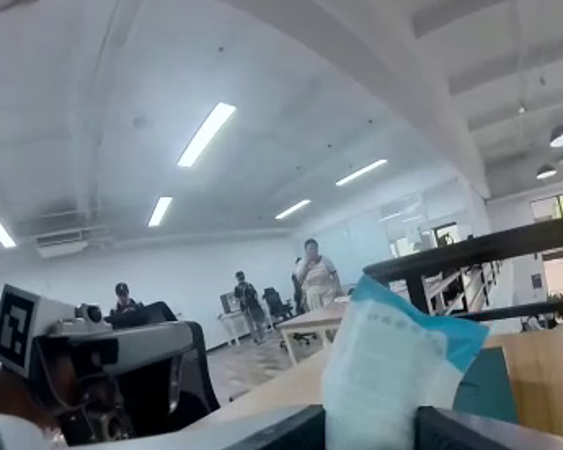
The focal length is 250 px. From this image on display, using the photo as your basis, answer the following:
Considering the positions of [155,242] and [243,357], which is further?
[155,242]

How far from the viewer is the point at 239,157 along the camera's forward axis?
523.8 centimetres

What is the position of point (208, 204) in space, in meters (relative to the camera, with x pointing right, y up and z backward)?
(-1.868, 0.540, -6.726)

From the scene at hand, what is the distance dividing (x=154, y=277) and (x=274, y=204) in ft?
12.207

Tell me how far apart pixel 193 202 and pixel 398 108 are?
5.520 m

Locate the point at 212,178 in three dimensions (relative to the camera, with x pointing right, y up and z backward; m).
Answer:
(-1.480, 1.007, -5.698)

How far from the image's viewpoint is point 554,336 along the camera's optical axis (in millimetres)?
285

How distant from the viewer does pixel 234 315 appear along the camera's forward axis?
603.0 centimetres

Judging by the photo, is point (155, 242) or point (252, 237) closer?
point (155, 242)

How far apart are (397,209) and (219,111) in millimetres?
4605

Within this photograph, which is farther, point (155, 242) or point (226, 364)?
point (155, 242)

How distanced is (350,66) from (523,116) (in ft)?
17.414

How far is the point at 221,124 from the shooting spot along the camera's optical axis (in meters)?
2.818

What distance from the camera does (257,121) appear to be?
14.133 ft

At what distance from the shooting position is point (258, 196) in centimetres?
713.9

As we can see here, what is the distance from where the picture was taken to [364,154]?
18.797 ft

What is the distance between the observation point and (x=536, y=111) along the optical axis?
3327 millimetres
